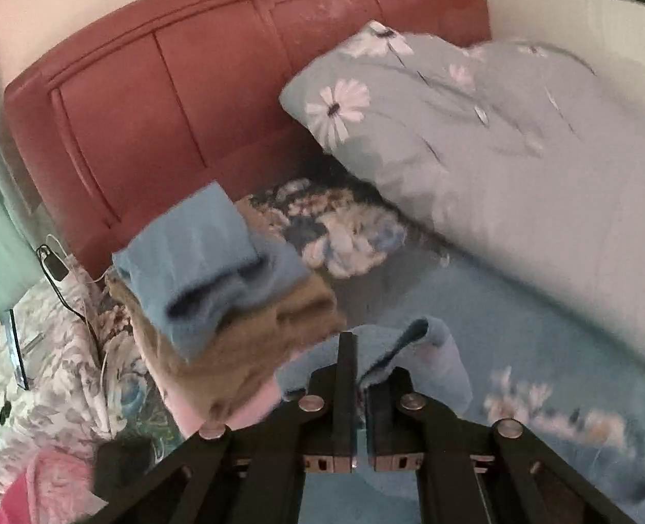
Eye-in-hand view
At what distance from the camera does pixel column 371, row 232 appear? Give it in millimeters. Looks like 603mm.
Looking at this photo, what's the depth of pixel column 304, row 286? Give it in millimeters. 303mm or so.
How much distance separates the camera from pixel column 196, row 118? Give it in millimeters. Roughly 668mm from the viewpoint.
Give the depth of pixel column 435, row 305 relative to the camera. Give it in millimeters. 447mm, roughly.
At what distance from the camera does pixel column 167, row 278 appear? Give it in millimeters. It's roughly 268mm from the lens.
Of pixel column 210, row 175 and pixel column 213, row 248, which has the smaller depth? That would be pixel column 213, row 248.
How far is pixel column 167, row 278 away from pixel column 435, row 305? Give it in millimeters. Just about 365mm.
Kindly provide the distance between pixel column 196, row 118 and pixel column 213, row 248. Give it in millimeters. Estimated: 557mm.
